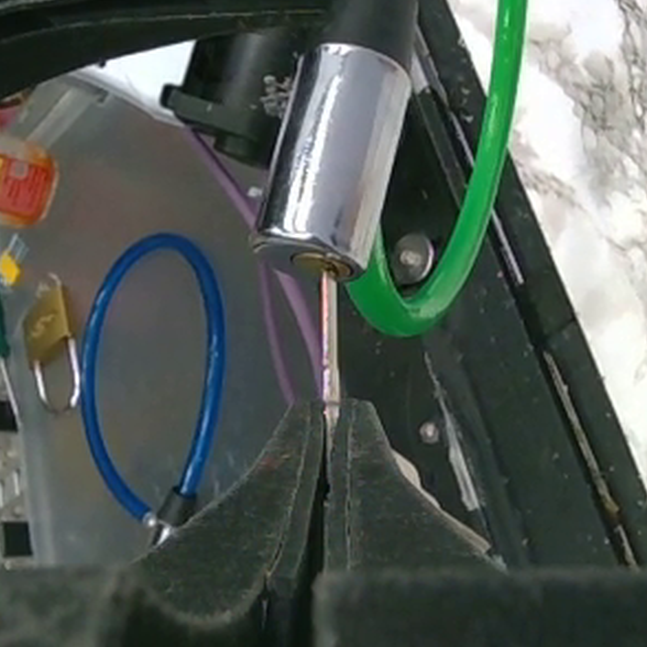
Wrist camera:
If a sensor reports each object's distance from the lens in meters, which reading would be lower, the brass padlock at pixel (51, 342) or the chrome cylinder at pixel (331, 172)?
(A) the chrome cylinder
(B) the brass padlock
A
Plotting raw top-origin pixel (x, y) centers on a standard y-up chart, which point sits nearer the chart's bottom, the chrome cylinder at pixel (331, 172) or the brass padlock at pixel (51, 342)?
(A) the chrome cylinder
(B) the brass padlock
A
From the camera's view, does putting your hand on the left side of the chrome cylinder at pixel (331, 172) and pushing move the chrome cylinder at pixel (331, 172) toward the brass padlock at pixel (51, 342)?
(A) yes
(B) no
B
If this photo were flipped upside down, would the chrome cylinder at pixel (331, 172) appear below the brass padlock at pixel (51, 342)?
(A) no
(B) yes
B
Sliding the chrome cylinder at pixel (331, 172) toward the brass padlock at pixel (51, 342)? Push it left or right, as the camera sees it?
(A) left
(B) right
A
